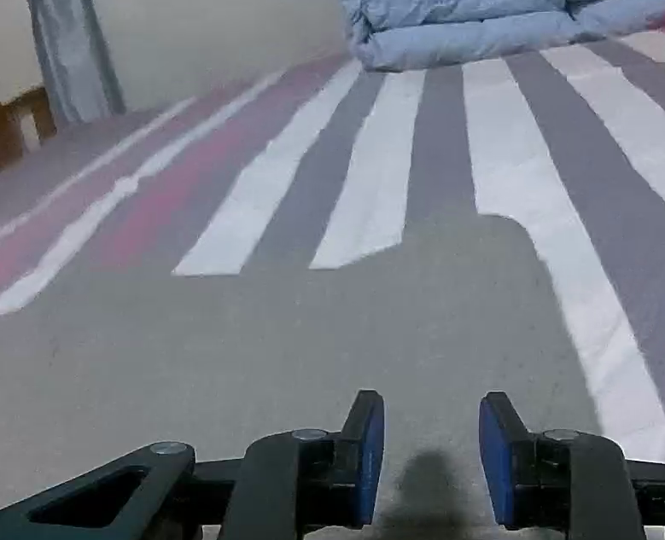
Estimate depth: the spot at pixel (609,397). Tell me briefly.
The estimated depth of the spot at pixel (609,397) from the camera is 194 millimetres.
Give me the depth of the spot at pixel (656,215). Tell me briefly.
Relative to the camera, the spot at pixel (656,215) sits at a depth of 288 millimetres.
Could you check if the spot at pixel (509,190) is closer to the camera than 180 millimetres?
No
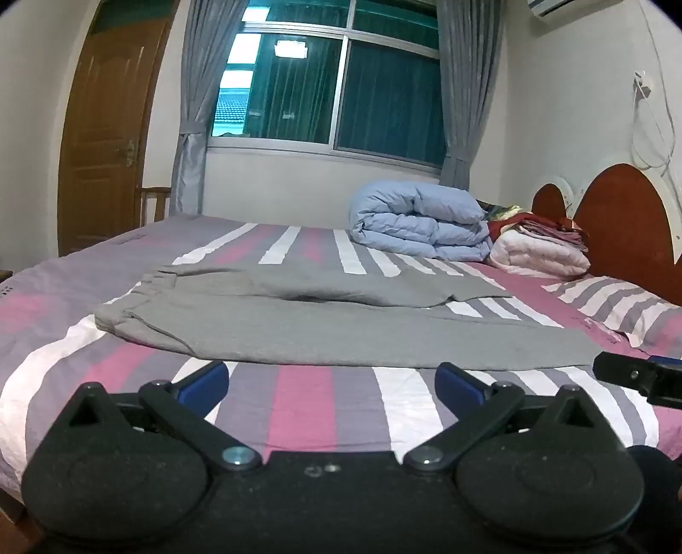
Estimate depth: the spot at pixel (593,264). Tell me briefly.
The estimated depth of the spot at pixel (593,264) from the camera is 1063 millimetres.
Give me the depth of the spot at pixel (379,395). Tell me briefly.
Relative to the camera, the spot at pixel (379,395) sits at a depth of 305 millimetres.
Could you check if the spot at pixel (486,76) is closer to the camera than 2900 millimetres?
Yes
